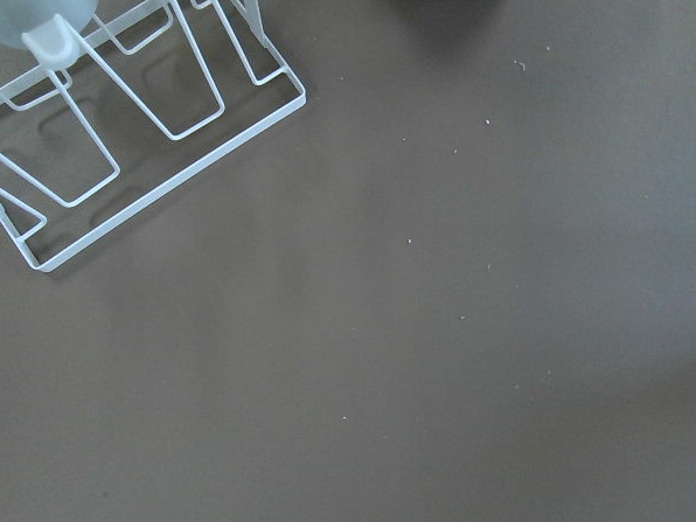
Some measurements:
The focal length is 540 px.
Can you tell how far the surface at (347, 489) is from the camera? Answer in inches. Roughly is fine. About 14 inches from the camera.
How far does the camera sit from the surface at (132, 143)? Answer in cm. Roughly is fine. I'd say 40 centimeters.
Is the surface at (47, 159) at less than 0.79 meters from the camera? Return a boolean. True
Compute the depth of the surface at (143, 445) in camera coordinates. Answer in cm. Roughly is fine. Depth: 36 centimeters.
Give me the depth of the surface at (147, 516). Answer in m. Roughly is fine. 0.35 meters, roughly.
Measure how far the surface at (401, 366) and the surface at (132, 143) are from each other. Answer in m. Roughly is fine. Just about 0.25 meters.
